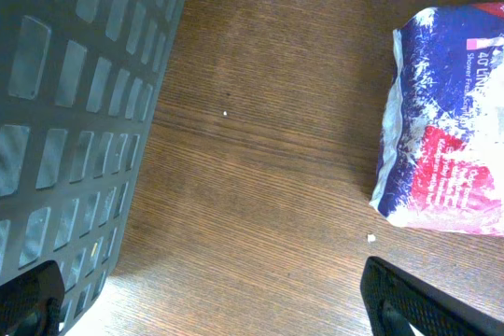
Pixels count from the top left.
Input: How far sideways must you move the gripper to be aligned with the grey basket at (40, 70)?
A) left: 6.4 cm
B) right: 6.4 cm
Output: A
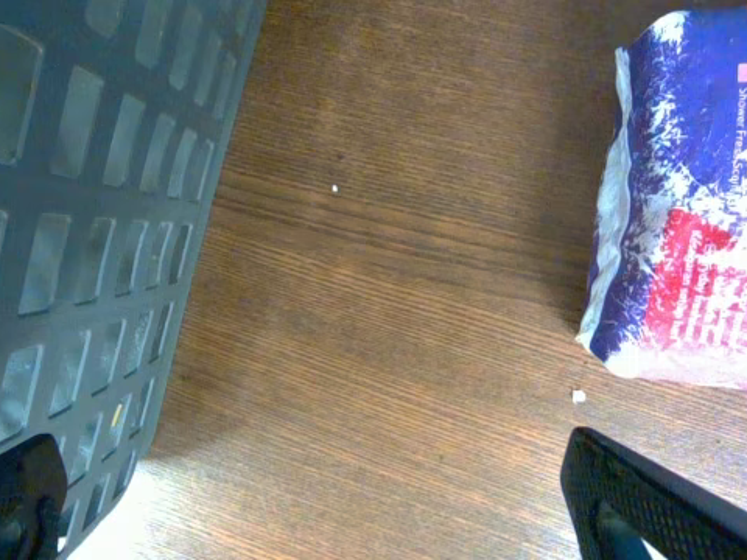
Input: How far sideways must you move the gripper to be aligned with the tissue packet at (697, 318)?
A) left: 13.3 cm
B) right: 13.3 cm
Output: B
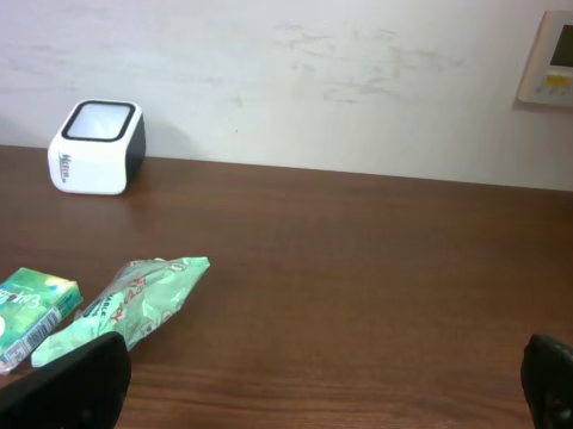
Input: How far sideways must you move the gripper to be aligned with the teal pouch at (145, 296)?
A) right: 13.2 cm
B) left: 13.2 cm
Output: B
